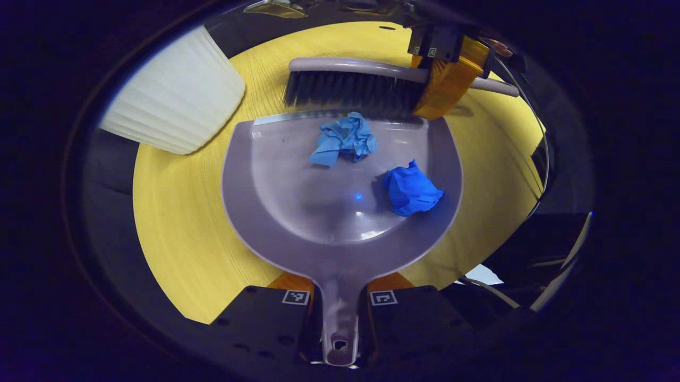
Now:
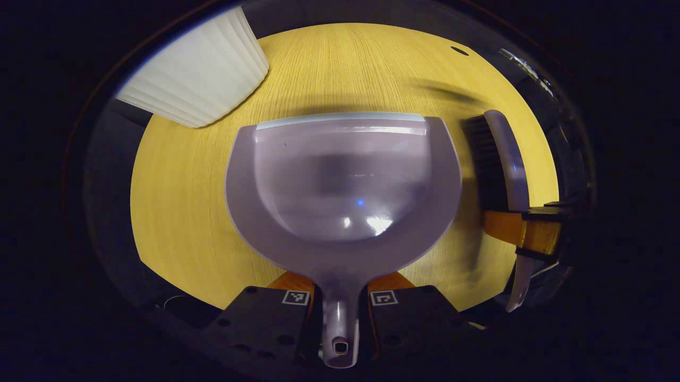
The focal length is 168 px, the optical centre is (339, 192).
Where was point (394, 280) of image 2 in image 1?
on the gripper
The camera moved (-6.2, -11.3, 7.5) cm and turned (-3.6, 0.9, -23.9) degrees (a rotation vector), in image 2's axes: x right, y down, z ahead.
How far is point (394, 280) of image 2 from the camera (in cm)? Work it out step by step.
Same point in image 1: it moves with the camera, so can't triangulate
Depth ≈ 9.1 cm
